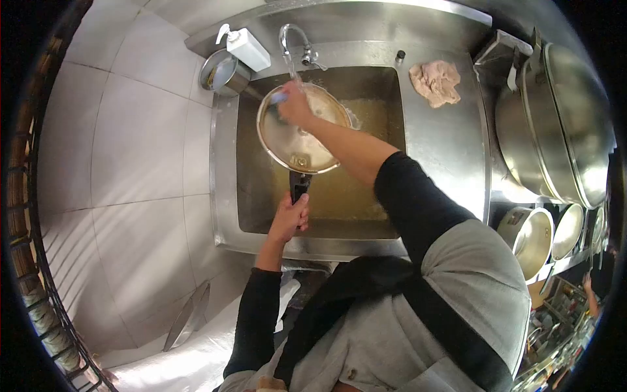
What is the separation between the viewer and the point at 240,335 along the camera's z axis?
0.334 m

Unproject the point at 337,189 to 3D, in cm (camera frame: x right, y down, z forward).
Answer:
(9.1, -3.8, 82.3)

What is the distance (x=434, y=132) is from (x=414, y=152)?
0.310 feet

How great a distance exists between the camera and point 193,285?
20.22 inches

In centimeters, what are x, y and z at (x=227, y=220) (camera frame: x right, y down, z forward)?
(-29.6, 7.2, 63.8)

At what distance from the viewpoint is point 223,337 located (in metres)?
0.364

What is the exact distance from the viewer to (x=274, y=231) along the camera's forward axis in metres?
0.440

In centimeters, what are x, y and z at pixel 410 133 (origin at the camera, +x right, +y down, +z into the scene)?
(26.4, -18.1, 49.1)

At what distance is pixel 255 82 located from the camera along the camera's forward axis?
0.595 meters

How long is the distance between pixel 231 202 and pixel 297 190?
0.277 meters

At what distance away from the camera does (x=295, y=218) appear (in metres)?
0.465

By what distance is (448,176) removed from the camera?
0.476 metres

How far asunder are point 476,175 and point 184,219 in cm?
88.1

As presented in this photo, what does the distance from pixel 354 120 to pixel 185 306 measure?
78.4 cm

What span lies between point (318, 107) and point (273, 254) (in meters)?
0.436

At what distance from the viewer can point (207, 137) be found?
594mm

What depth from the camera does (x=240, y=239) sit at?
63.3 cm
